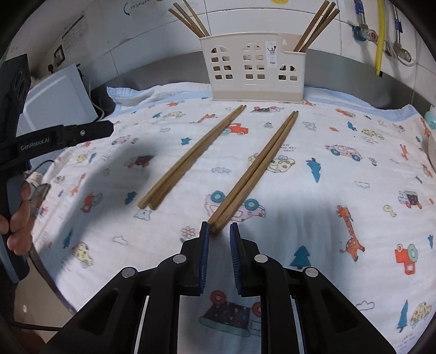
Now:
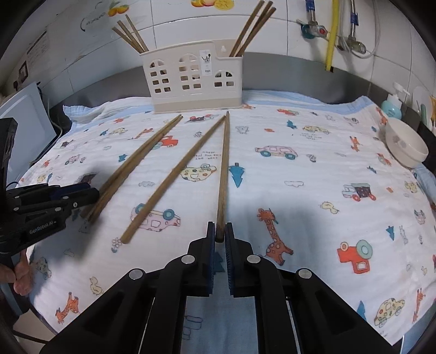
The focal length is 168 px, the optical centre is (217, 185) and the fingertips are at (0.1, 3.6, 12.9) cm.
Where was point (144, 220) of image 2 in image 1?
[227, 208]
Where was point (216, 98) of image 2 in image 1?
[279, 91]
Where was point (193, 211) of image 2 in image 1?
[276, 203]
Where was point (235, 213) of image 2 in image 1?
[318, 207]
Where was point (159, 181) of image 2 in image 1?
[237, 168]
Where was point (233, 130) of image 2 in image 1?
[301, 125]
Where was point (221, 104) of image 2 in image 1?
[284, 97]
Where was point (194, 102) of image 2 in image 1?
[256, 92]
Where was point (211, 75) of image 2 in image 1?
[275, 68]
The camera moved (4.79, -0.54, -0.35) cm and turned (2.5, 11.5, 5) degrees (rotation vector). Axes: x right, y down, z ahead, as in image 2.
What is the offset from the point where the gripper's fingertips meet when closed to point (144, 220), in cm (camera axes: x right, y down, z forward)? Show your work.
Same point in image 1: (227, 208)
Lens distortion: too large to triangulate
Estimated depth ≈ 14.8 cm
Right of the camera ≈ -7.0 cm
Down from the camera ≈ 3.3 cm
From the fingertips = (right, down, depth) − fingertips = (-7.0, 3.3, 14.8) − (0.1, 3.6, 12.9) = (-7.1, -0.3, 1.9) cm
If I closed now, would that point be between the fingertips? no
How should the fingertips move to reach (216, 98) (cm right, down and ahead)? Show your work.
Same point in image 1: (279, 91)
Lens distortion: too large to triangulate
Estimated depth ≈ 29.5 cm
Right of the camera ≈ -0.1 cm
Down from the camera ≈ -16.8 cm
From the fingertips = (right, down, depth) − fingertips = (-0.1, -16.8, 29.5) − (0.1, 3.6, 12.9) = (-0.2, -20.4, 16.6) cm
If I closed now, would that point be between the fingertips? no
